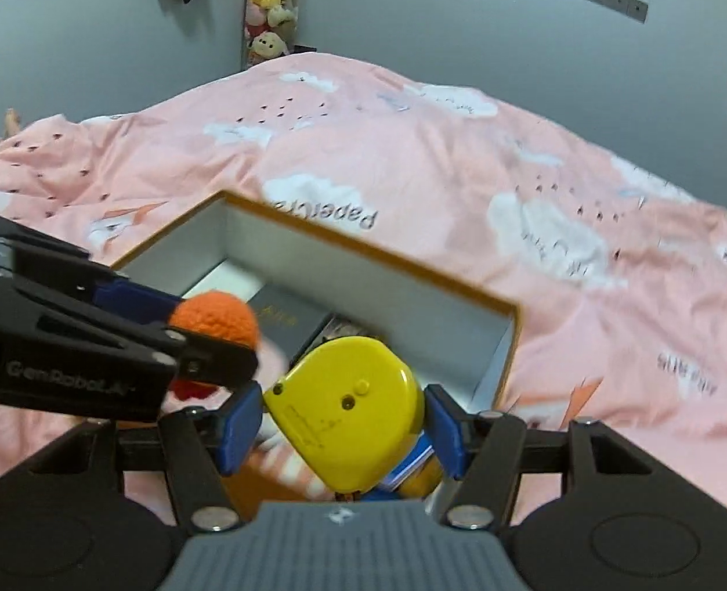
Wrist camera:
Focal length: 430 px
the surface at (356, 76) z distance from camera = 107 centimetres
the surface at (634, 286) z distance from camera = 55 centimetres
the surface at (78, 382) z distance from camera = 9 centimetres
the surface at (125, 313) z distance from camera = 17 centimetres
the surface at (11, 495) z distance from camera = 5 centimetres
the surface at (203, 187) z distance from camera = 58 centimetres
